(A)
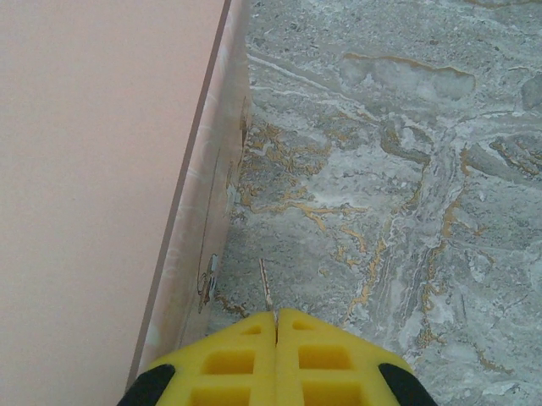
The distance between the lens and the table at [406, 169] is sixteen centimetres.
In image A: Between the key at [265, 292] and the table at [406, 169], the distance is nine centimetres.
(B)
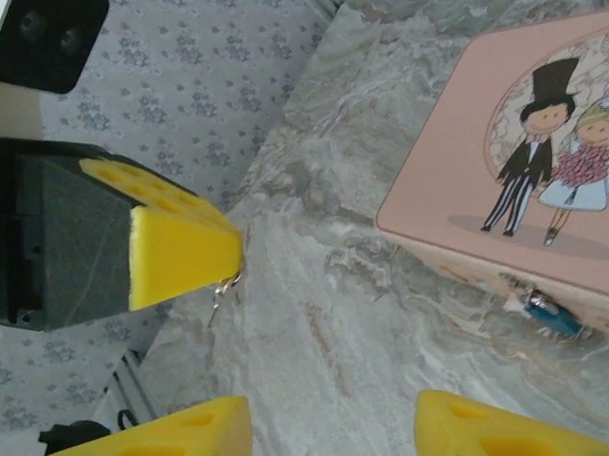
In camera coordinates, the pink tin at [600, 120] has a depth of twenty-three centimetres.
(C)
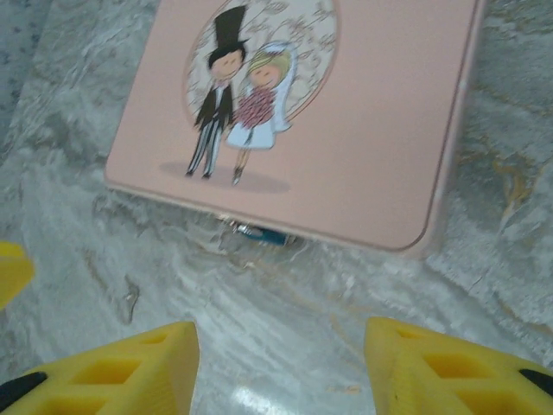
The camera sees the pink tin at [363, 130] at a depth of seventeen centimetres.
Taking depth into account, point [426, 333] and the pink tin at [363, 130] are eleven centimetres apart.
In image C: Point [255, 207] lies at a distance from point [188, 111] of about nine centimetres.
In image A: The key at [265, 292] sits fifteen centimetres from the camera.
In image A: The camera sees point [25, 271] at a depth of seven centimetres.
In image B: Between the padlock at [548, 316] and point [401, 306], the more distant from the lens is point [401, 306].
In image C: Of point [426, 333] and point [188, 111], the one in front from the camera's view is point [426, 333].
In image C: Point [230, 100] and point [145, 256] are twenty centimetres apart.
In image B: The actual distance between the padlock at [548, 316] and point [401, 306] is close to fifteen centimetres.
